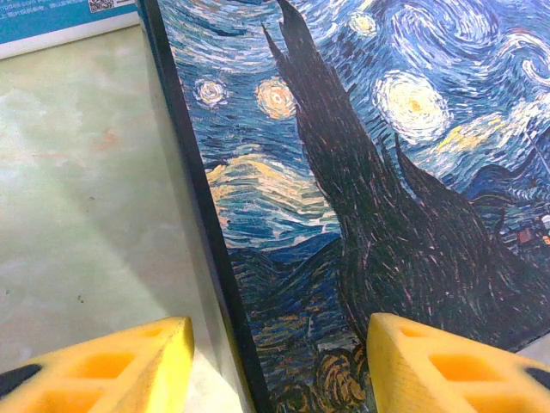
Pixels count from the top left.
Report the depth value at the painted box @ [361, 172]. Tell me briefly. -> About 110 mm.
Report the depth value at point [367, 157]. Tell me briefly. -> About 113 mm.
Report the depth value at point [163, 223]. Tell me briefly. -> About 172 mm.
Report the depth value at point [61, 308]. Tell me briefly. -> About 149 mm.
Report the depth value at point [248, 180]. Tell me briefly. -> About 99 mm.
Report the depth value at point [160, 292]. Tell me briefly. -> About 162 mm.
